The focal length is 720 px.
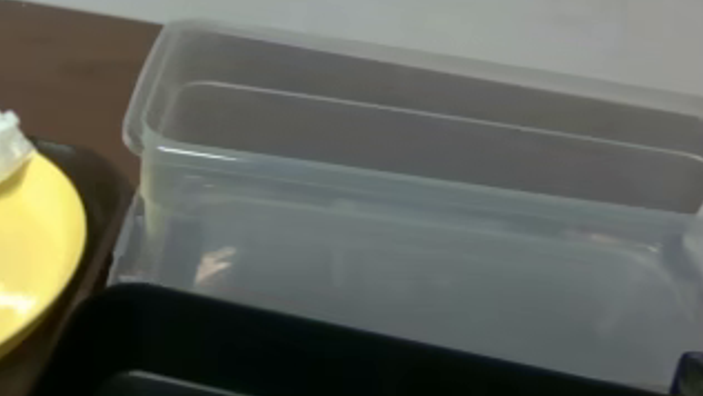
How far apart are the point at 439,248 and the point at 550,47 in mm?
382

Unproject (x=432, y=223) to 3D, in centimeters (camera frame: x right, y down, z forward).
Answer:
(3.1, 0.9, 28.1)

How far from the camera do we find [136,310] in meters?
0.284

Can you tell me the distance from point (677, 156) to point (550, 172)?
68 mm

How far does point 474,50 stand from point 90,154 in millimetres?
348

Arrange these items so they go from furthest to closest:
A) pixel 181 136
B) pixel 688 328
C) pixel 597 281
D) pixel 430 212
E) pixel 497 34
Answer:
pixel 497 34
pixel 181 136
pixel 688 328
pixel 597 281
pixel 430 212

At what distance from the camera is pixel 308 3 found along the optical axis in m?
0.587

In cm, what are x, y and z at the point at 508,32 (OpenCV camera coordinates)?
(13.0, -13.9, 60.7)

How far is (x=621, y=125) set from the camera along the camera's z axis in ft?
1.314

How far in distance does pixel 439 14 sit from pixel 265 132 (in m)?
0.269

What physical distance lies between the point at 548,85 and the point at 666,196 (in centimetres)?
9.6

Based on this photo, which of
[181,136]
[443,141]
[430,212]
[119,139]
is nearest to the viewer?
[430,212]

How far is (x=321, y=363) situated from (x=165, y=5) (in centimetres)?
39.4

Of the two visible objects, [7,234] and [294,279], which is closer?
[294,279]

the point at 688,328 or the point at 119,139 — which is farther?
the point at 119,139

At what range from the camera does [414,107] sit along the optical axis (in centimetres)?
38.6

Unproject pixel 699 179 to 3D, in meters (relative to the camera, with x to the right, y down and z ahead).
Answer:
(0.191, -0.011, 0.411)

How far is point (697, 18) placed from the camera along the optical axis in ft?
1.985

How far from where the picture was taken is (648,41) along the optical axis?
615mm

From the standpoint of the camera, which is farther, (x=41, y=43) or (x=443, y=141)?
(x=41, y=43)

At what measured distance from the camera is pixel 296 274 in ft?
0.973

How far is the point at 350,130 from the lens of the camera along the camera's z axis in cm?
38.7

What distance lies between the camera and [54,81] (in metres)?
0.479
